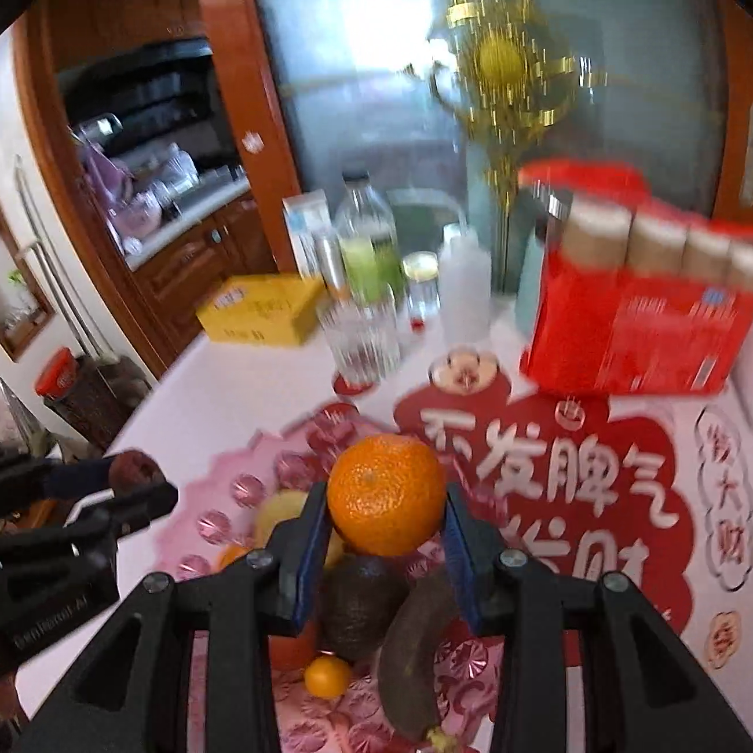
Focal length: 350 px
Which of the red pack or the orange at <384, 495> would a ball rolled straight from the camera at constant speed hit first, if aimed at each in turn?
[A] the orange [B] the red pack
[A]
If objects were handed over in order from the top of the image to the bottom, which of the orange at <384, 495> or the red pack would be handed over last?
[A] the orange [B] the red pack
[A]
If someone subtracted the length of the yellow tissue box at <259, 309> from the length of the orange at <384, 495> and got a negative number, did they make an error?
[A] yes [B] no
[B]
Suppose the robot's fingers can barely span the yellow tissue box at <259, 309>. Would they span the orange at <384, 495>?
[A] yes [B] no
[A]
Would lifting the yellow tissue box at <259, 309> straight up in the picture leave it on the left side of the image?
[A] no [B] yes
[B]
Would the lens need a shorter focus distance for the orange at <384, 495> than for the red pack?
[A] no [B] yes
[B]
